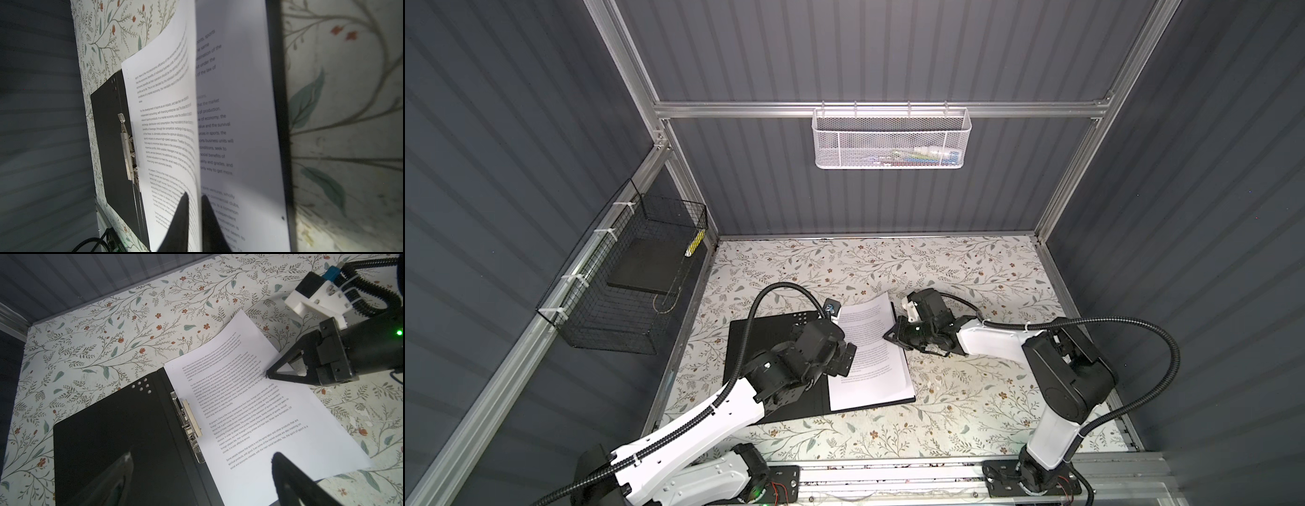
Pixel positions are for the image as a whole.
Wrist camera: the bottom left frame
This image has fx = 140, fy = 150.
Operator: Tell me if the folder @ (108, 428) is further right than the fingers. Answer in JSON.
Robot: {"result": false}
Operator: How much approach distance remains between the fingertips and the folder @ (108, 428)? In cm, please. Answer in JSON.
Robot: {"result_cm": 15.9}
